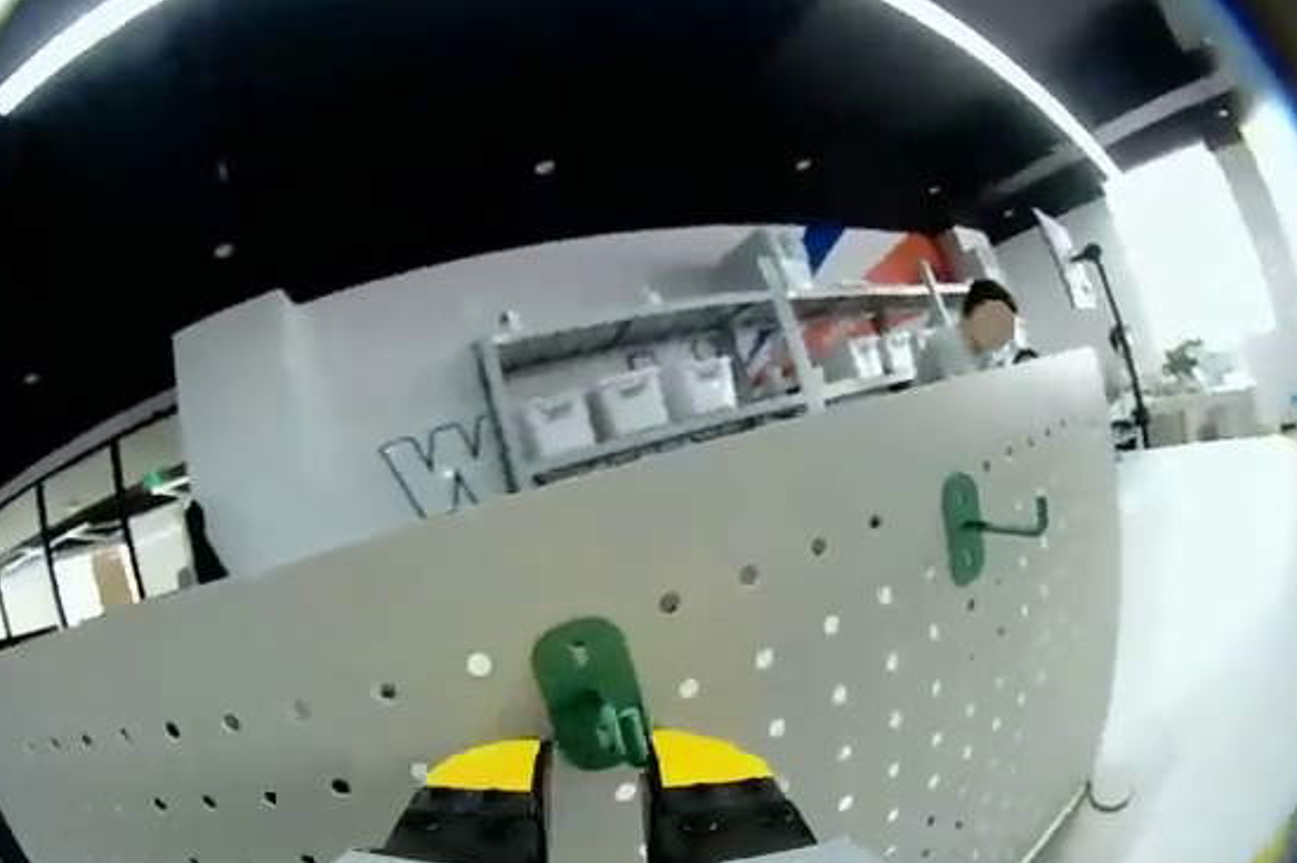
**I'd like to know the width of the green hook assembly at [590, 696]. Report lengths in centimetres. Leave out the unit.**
2.5

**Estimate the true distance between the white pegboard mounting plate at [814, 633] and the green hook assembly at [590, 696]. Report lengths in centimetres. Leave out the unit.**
7.2

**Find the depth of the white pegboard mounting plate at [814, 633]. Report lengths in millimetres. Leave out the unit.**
139

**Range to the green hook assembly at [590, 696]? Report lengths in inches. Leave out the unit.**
4.9

